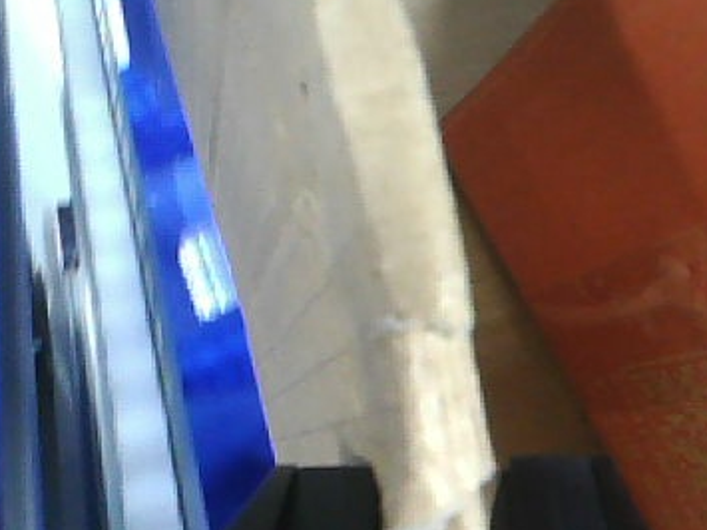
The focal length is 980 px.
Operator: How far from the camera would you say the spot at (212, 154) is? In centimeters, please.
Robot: 19.0cm or so.
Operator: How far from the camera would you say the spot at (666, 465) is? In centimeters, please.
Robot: 25.2cm or so.
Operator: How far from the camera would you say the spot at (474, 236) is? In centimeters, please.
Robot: 29.4cm or so.
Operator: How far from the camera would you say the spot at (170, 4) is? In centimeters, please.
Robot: 18.7cm or so.
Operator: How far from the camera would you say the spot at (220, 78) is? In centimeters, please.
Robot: 15.3cm or so.
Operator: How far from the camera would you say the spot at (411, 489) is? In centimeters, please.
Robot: 8.3cm or so.
